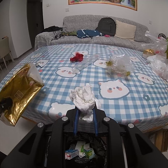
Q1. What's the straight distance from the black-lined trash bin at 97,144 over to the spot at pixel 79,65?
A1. 39.9 centimeters

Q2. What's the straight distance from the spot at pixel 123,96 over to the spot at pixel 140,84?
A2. 11.2 centimeters

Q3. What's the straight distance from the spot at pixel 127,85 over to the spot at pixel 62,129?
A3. 26.0 centimeters

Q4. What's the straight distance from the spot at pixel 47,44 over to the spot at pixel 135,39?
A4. 164.0 centimeters

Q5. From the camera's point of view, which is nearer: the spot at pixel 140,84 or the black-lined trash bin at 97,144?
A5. the spot at pixel 140,84

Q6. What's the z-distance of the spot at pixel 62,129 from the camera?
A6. 6.1 centimeters

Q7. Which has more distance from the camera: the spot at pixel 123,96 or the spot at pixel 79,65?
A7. the spot at pixel 79,65

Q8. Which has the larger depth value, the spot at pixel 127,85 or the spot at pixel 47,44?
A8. the spot at pixel 47,44

